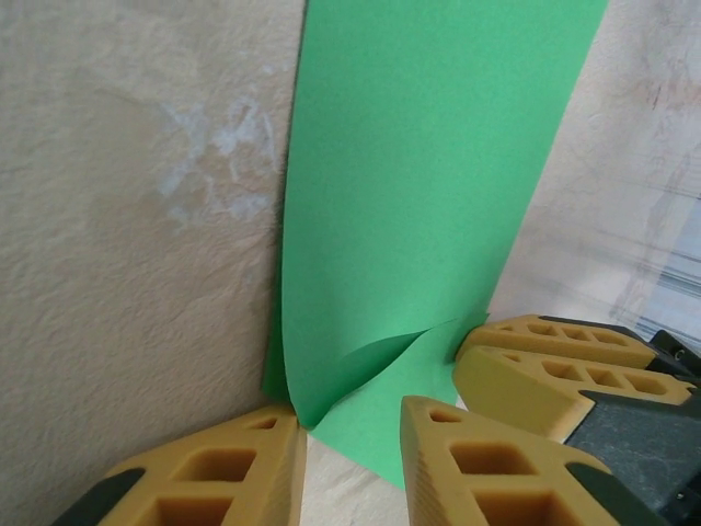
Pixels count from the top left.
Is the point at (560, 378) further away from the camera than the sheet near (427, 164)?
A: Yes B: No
A: Yes
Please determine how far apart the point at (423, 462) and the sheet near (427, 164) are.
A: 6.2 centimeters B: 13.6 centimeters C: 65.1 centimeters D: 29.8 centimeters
A: 6.2 centimeters
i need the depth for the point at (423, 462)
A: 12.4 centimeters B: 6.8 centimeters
B: 6.8 centimeters
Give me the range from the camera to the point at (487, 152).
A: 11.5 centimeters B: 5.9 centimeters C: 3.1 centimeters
A: 11.5 centimeters
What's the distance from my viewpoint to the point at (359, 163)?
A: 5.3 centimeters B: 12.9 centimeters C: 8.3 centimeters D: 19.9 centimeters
C: 8.3 centimeters
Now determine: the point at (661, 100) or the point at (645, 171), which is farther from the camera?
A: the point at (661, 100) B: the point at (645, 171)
B: the point at (645, 171)
